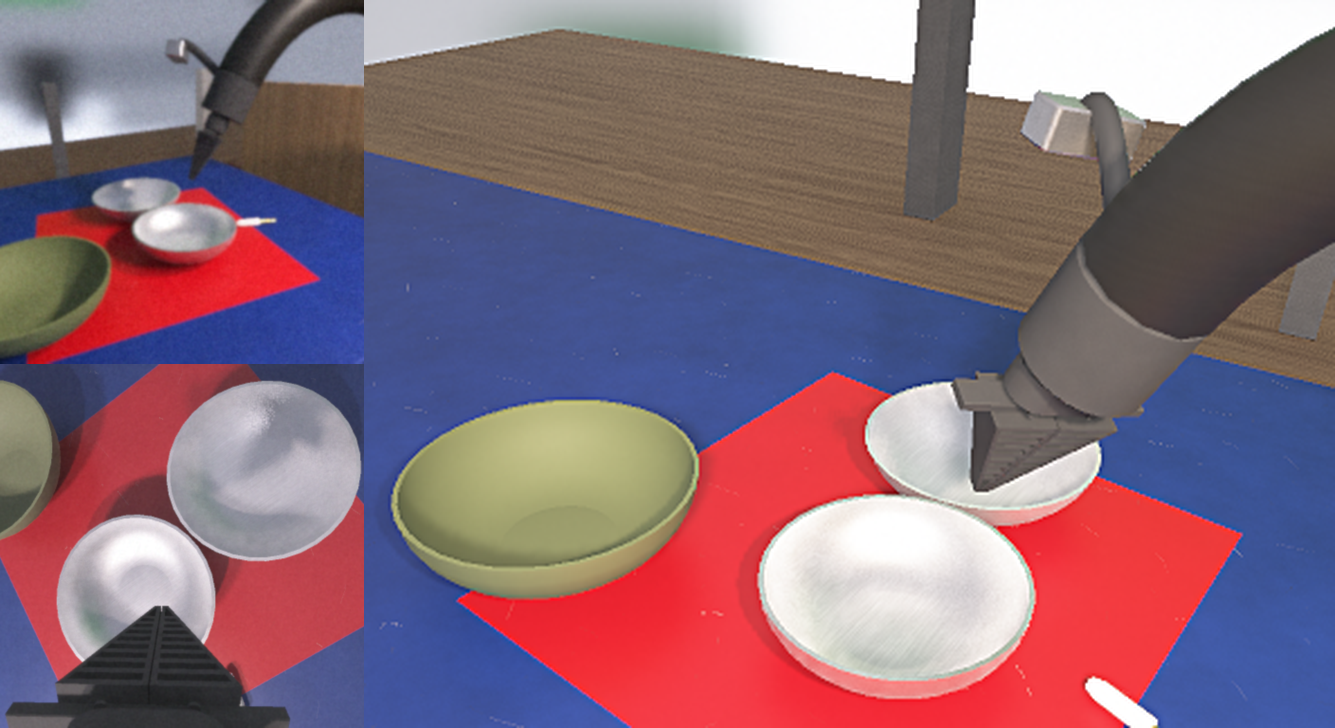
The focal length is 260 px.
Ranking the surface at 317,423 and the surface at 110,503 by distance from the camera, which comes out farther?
The surface at 110,503.
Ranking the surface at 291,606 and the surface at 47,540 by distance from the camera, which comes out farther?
The surface at 47,540.
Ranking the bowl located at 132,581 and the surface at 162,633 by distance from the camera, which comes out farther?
The bowl located at 132,581.
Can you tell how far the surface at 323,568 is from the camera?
25.1 cm.
